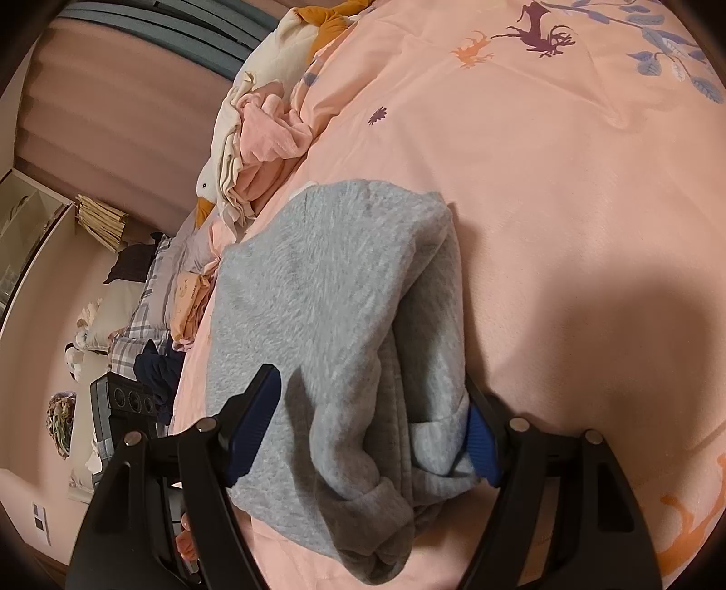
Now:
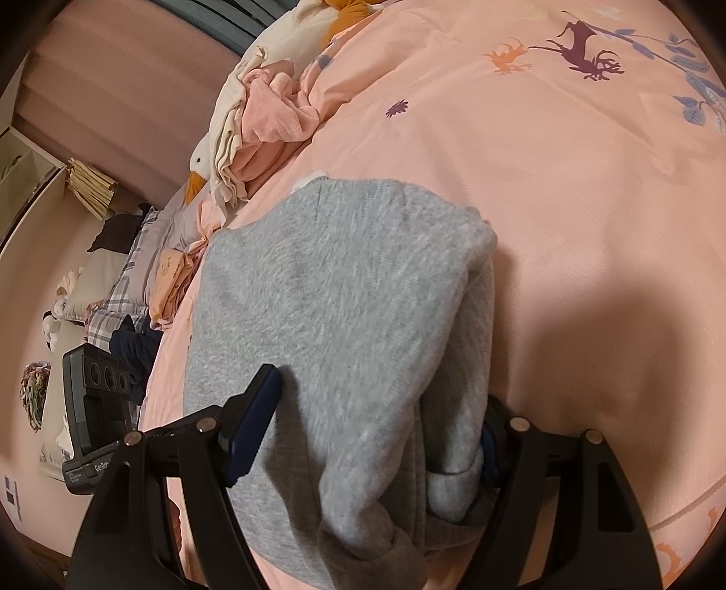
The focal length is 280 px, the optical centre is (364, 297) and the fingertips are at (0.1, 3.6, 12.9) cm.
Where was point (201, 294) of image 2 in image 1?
[217, 303]
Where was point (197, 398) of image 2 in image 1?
[216, 395]
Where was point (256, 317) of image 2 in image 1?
[264, 312]
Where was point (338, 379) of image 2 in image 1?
[325, 345]
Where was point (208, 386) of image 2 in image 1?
[225, 383]
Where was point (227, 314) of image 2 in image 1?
[239, 315]
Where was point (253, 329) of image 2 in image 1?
[261, 323]
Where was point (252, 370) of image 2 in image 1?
[261, 359]
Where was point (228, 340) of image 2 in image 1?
[242, 337]
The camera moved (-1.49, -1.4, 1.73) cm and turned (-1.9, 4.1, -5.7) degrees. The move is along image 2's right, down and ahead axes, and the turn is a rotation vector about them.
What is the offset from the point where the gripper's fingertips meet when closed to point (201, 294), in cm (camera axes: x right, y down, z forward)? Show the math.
Match in image 1: (217, 303)
Lens distortion: too large to triangulate
Estimated depth: about 20.5 cm
Right of the camera: about -13.6 cm
Down from the camera: about -0.3 cm
From the fingertips = (right, down, depth) - fingertips = (-13.6, -0.3, 20.5) - (0.1, 3.6, 12.9) = (-13.7, -3.9, 7.6) cm
Between the fingers? no
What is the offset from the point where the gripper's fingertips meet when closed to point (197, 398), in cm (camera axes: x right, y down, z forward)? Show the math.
Match in image 1: (216, 395)
Lens distortion: too large to triangulate
Estimated depth: about 16.1 cm
Right of the camera: about -11.7 cm
Down from the camera: about 7.1 cm
From the fingertips = (right, down, depth) - fingertips = (-11.7, 7.1, 16.1) - (0.1, 3.6, 12.9) = (-11.8, 3.5, 3.2) cm
Between the fingers? no
